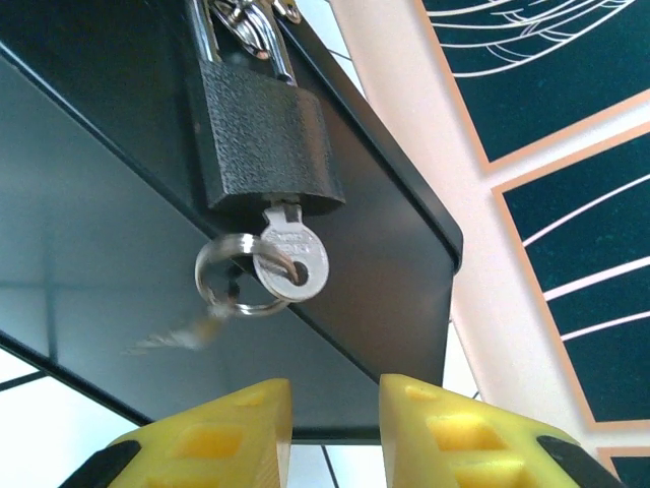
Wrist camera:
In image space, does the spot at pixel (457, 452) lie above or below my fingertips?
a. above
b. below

b

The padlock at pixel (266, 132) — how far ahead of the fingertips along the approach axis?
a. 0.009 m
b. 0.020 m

b

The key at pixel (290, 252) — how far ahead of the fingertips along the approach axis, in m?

0.009 m.

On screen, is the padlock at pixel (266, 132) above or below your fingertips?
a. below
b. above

b

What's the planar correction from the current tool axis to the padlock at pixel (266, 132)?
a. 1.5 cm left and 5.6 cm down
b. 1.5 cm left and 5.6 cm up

b

